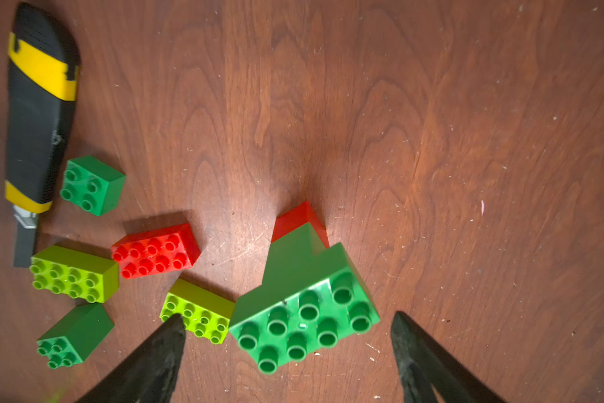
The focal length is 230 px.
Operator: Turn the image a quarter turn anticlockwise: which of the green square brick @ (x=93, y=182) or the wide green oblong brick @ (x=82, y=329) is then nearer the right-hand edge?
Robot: the wide green oblong brick
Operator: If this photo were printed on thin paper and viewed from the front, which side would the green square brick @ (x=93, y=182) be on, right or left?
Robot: left
